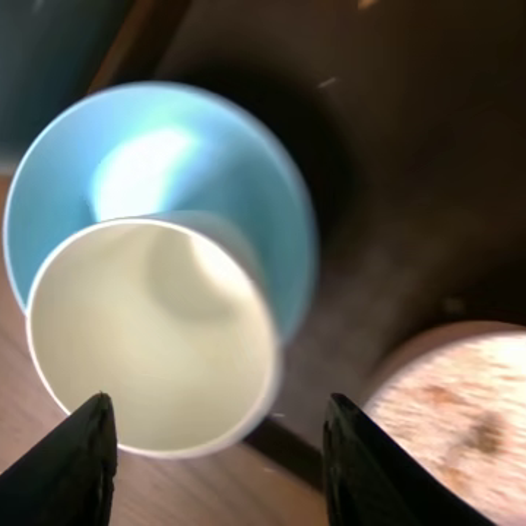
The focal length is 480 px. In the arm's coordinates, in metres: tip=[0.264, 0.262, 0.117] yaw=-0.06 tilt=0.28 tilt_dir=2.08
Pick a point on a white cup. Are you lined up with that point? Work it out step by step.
White cup: at (193, 309)
Going straight down, the gripper lands at: (257, 283)
Gap right in the picture ≈ -0.027 m
Gap up in the picture ≈ -0.011 m
Picture right, in the arm's axes = (cos(yaw), sin(yaw)) = (cos(-0.06), sin(-0.06)) = (0.998, -0.060)
Picture up, in the arm's axes = (-sin(yaw), cos(yaw)) = (0.060, 0.998)
Move = gap right × picture right + gap up × picture up = -0.027 × (0.998, -0.060) + (-0.011) × (0.060, 0.998) = (-0.028, -0.009) m
Target = tip + move = (0.264, 0.262) + (-0.028, -0.009) = (0.236, 0.253) m
Distance to move = √((-0.028)² + (-0.009)²) = 0.029 m
Lined up (within 0.02 m)? 0.029 ≥ 0.02, so no
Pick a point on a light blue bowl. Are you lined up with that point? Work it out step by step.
Light blue bowl: at (154, 148)
Going straight down, the gripper lands at: (257, 283)
Gap right in the picture ≈ -0.046 m
Gap up in the picture ≈ 0.060 m
Picture right, in the arm's axes = (cos(yaw), sin(yaw)) = (cos(-0.06), sin(-0.06)) = (0.998, -0.060)
Picture up, in the arm's axes = (-sin(yaw), cos(yaw)) = (0.060, 0.998)
Move = gap right × picture right + gap up × picture up = -0.046 × (0.998, -0.060) + 0.060 × (0.060, 0.998) = (-0.042, 0.063) m
Target = tip + move = (0.264, 0.262) + (-0.042, 0.063) = (0.222, 0.325) m
Distance to move = √((-0.042)² + 0.063²) = 0.076 m
Lined up (within 0.02 m)? 0.076 ≥ 0.02, so no
